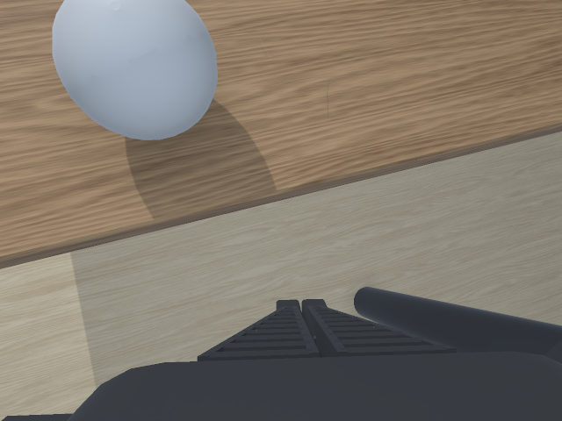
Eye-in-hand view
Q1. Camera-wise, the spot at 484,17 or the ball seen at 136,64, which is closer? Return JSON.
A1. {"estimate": "ball seen at 136,64"}

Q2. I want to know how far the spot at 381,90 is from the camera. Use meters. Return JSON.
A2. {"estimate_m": 0.189}

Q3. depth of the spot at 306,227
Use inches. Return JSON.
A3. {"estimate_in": 36.8}

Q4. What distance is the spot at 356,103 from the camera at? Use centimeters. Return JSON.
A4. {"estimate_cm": 18.5}

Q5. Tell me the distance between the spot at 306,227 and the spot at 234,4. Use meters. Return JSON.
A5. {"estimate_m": 0.778}

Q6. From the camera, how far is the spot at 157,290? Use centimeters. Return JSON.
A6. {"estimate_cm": 84.7}

